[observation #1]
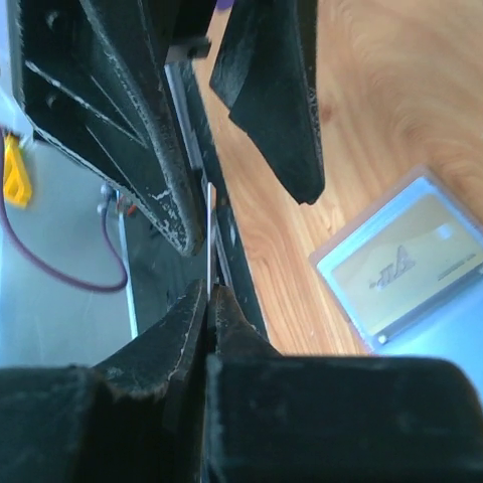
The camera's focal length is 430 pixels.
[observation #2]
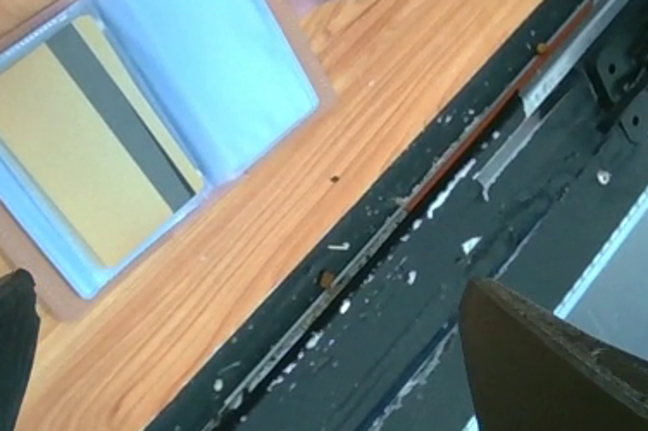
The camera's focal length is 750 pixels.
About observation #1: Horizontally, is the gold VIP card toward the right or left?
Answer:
right
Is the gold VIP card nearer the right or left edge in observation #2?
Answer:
left
